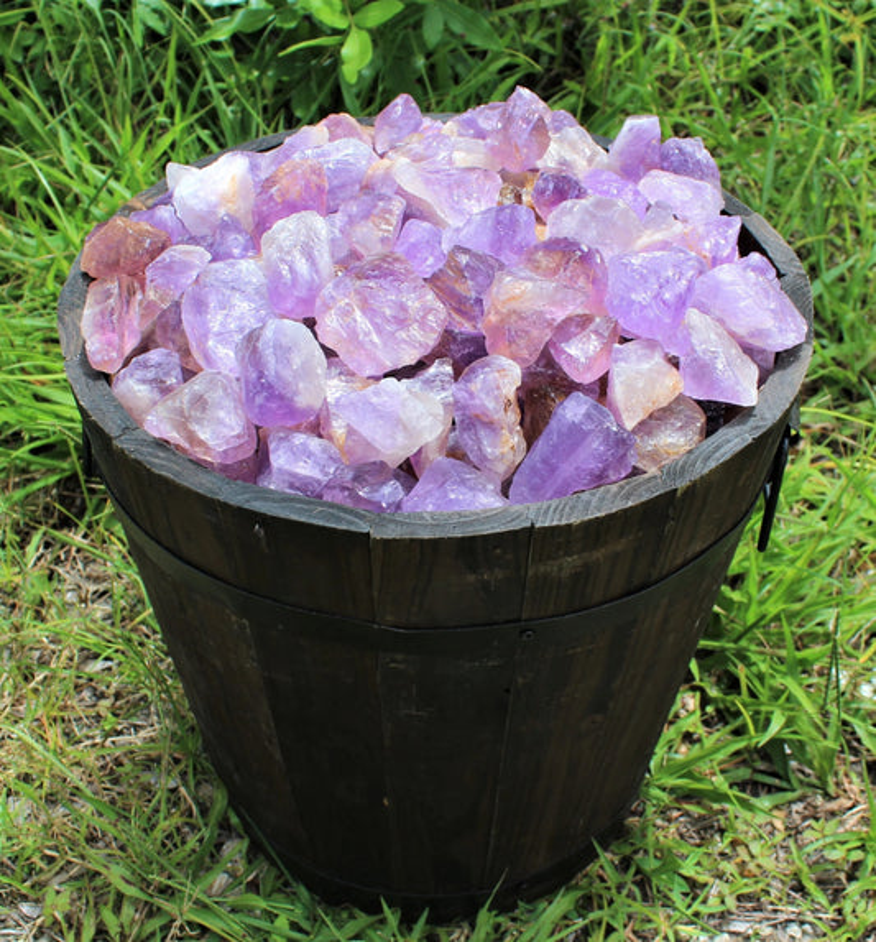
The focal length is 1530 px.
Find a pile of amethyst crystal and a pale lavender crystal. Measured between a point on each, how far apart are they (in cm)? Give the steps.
Pile of amethyst crystal: at (436, 306), depth ≈ 60.8 cm
Pale lavender crystal: at (380, 316), depth ≈ 59.3 cm
Offset in the image plane ≈ 2.2 cm
Depth offset = 60.8 − 59.3 = 1.5 cm
Distance = √(offset in the image plane² + depth offset²) = √(2.2² + 1.5²) = 2.7 cm
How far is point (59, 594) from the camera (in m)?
0.884
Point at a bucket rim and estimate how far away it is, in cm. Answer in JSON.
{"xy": [446, 523], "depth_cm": 53.7}
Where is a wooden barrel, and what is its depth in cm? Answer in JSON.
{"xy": [434, 641], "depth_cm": 57.0}
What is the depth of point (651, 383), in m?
0.589
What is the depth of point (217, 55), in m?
1.047
